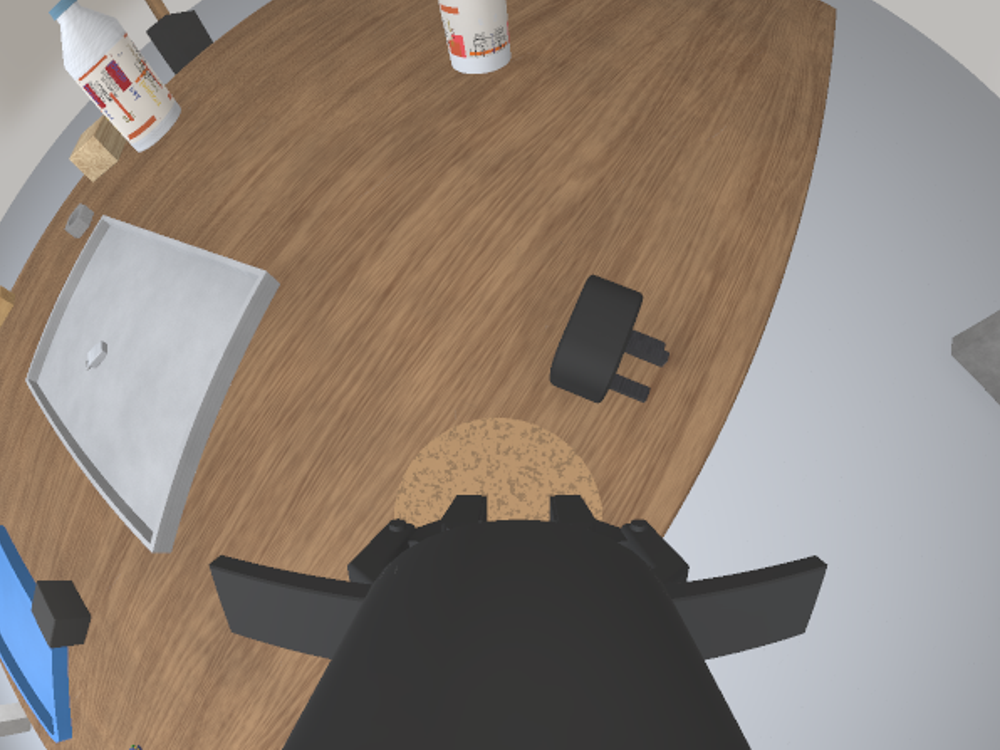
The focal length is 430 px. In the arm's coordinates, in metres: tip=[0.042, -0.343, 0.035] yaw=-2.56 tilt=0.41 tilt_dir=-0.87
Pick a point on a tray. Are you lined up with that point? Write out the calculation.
Tray: at (145, 366)
Going straight down, the gripper lands at: (523, 510)
Error right in the image ≈ -0.245 m
Error up in the image ≈ 0.063 m
Image right, in the arm's axes = (cos(yaw), sin(yaw)) = (cos(-2.56), sin(-2.56)) = (-0.836, -0.549)
Image up, in the arm's axes = (-sin(yaw), cos(yaw)) = (0.549, -0.836)
Move = error right × image right + error up × image up = -0.245 × (-0.836, -0.549) + 0.063 × (0.549, -0.836) = (0.239, 0.082) m
Goal = tip + move = (0.042, -0.343) + (0.239, 0.082) = (0.281, -0.261) m
Length of the move = √(0.239² + 0.082²) = 0.253 m
Lined up (within 0.02 m)? 0.253 ≥ 0.02, so no
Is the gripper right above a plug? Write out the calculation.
Plug: at (603, 343)
Going straight down, the gripper lands at: (523, 510)
Error right in the image ≈ 0.030 m
Error up in the image ≈ 0.060 m
Image right, in the arm's axes = (cos(yaw), sin(yaw)) = (cos(-2.56), sin(-2.56)) = (-0.836, -0.549)
Image up, in the arm's axes = (-sin(yaw), cos(yaw)) = (0.549, -0.836)
Move = error right × image right + error up × image up = 0.030 × (-0.836, -0.549) + 0.060 × (0.549, -0.836) = (0.008, -0.067) m
Goal = tip + move = (0.042, -0.343) + (0.008, -0.067) = (0.050, -0.410) m
Length of the move = √(0.008² + (-0.067)²) = 0.067 m
Lined up (within 0.02 m)? 0.067 ≥ 0.02, so no
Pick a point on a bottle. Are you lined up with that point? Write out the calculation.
Bottle: at (472, 5)
Going straight down, the gripper lands at: (523, 510)
Error right in the image ≈ -0.029 m
Error up in the image ≈ 0.289 m
Image right, in the arm's axes = (cos(yaw), sin(yaw)) = (cos(-2.56), sin(-2.56)) = (-0.836, -0.549)
Image up, in the arm's axes = (-sin(yaw), cos(yaw)) = (0.549, -0.836)
Move = error right × image right + error up × image up = -0.029 × (-0.836, -0.549) + 0.289 × (0.549, -0.836) = (0.183, -0.226) m
Goal = tip + move = (0.042, -0.343) + (0.183, -0.226) = (0.225, -0.569) m
Length of the move = √(0.183² + (-0.226)²) = 0.291 m
Lined up (within 0.02 m)? 0.291 ≥ 0.02, so no
